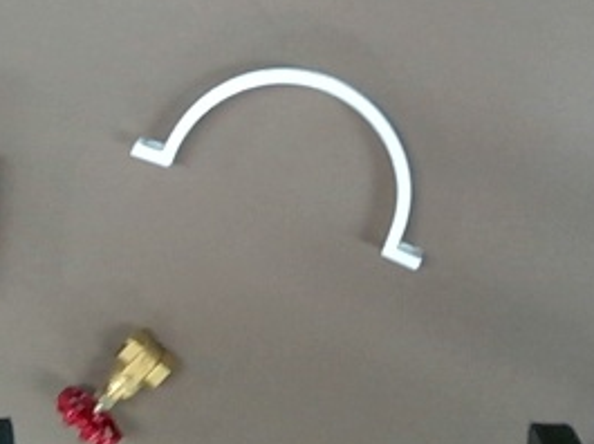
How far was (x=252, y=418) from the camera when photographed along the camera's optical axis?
0.624 meters

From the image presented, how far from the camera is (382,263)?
1.939 ft

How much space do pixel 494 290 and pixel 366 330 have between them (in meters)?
0.091

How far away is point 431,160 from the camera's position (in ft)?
1.873

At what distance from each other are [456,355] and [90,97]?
302mm

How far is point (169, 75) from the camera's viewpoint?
1.832 ft

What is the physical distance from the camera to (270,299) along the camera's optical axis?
600 millimetres

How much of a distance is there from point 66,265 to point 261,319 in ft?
0.448

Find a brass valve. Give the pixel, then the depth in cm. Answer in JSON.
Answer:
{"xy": [135, 368], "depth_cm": 59.0}

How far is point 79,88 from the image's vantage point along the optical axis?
562mm

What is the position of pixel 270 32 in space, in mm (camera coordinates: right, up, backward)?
(-17, 122, -549)

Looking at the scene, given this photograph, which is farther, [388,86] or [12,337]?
[12,337]

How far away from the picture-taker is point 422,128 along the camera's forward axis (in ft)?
1.854

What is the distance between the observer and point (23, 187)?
58.1 centimetres

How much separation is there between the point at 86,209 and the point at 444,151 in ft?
0.790

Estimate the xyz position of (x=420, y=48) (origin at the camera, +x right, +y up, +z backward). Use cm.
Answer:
(7.9, 11.2, -55.0)

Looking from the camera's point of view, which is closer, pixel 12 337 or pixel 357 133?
pixel 357 133

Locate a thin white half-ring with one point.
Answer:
[283, 79]
